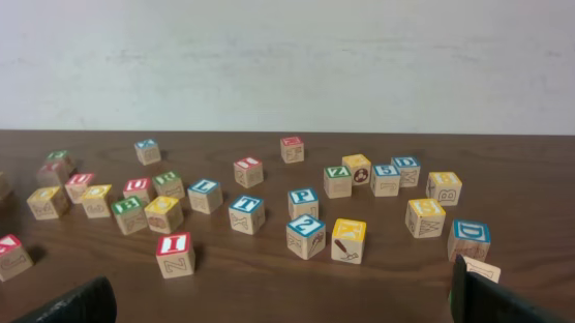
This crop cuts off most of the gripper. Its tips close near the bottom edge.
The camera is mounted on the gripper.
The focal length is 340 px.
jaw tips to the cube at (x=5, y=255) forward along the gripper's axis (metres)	0.20
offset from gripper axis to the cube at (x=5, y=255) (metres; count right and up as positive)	(-0.28, -0.13)
